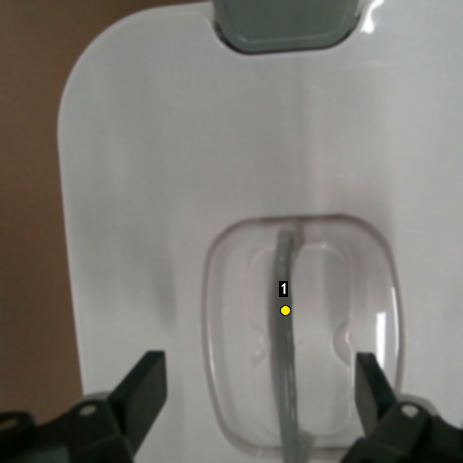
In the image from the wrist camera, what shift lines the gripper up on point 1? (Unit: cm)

Right 1.1 cm, up 2.5 cm

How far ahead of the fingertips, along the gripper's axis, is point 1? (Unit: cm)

~1.9 cm

